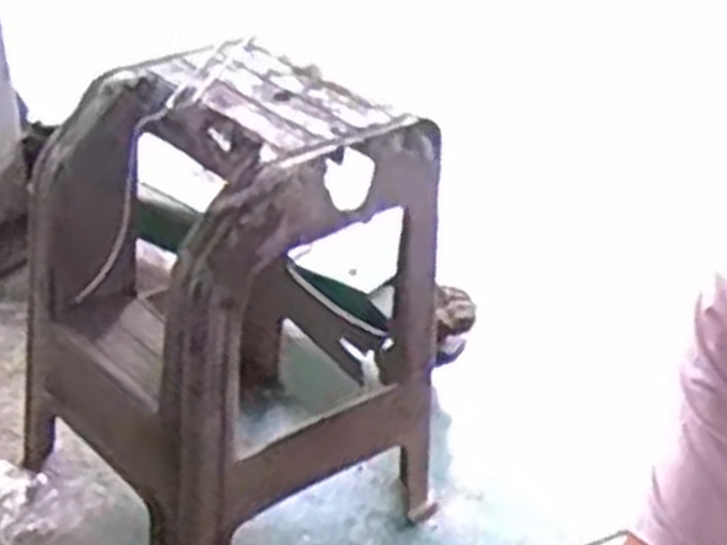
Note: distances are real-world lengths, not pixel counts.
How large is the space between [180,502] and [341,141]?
45.6cm

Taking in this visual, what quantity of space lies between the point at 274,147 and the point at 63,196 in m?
0.311

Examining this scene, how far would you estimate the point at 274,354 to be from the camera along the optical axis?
181.3 centimetres

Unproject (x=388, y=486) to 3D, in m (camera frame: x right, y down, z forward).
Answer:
(0.036, 0.315, 1.644)

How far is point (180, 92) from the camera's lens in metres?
1.355

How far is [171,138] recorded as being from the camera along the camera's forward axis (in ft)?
4.385

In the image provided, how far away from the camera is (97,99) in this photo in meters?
1.379

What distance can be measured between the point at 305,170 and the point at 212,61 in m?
0.231

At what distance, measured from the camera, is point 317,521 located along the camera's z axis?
1.553 metres

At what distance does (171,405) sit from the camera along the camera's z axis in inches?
49.06

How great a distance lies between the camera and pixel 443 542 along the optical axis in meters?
1.580

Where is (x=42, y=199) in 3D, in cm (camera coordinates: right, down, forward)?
(-38.3, -8.6, 136.9)

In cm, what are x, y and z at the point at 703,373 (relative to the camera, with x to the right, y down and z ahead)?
(22.2, 6.7, 74.3)

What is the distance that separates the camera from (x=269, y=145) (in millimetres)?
1244

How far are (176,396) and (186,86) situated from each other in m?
0.372

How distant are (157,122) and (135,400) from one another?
338mm

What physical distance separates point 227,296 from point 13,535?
0.522 m

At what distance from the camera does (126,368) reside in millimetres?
1383
